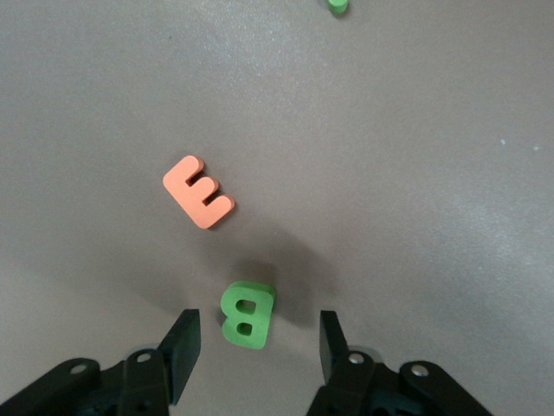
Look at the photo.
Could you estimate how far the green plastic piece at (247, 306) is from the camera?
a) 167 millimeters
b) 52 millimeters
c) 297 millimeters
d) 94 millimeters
a) 167 millimeters
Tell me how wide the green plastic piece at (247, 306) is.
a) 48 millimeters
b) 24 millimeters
b) 24 millimeters
